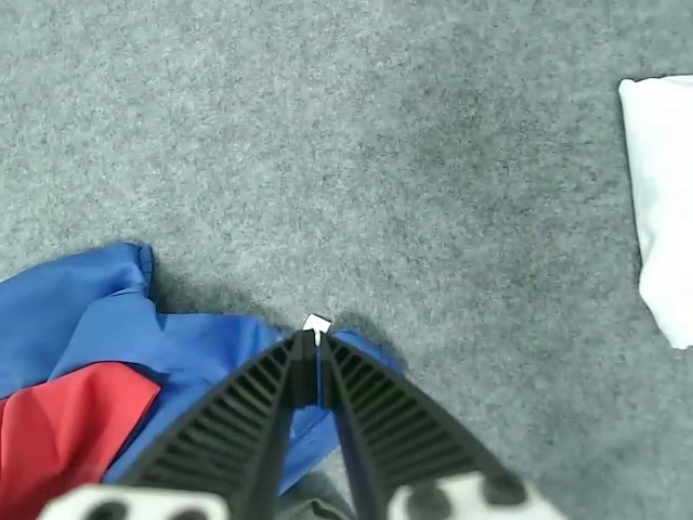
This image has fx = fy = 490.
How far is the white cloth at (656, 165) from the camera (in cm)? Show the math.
Real size ≈ 13.4 cm
Edges: (656, 79), (656, 322)
Apparent size = 322 − 79 = 243 px
Depth = focal length × real size ÷ apparent size = 490 × 13.4 ÷ 243 = 27.0 cm
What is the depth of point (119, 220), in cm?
31.8
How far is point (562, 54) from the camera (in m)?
0.284
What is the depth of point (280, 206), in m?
0.303
